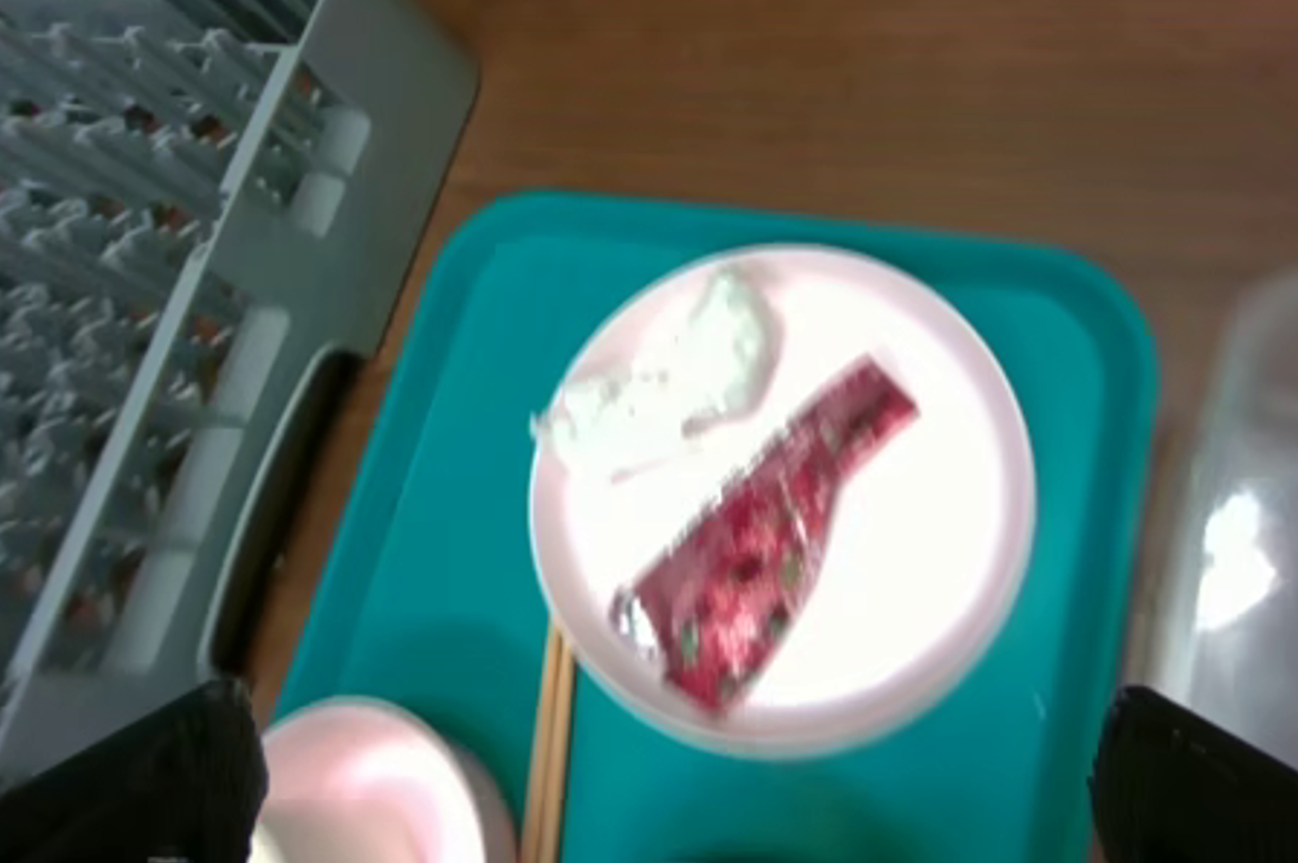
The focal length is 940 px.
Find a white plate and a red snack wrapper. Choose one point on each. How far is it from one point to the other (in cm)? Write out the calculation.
White plate: at (896, 626), depth ≈ 32.4 cm
Red snack wrapper: at (711, 609), depth ≈ 33.4 cm
Gap in the image plane ≈ 6.4 cm
Depth gap = 33.4 - 32.4 = 1.0 cm
Distance = sqrt(gap in the image plane^2 + depth gap^2) = sqrt(6.4^2 + 1.0^2) = 6.5 cm
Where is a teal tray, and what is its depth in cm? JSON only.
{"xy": [928, 823], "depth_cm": 31.3}
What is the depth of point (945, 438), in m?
0.337
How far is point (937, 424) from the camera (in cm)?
34.0
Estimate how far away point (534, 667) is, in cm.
37.3
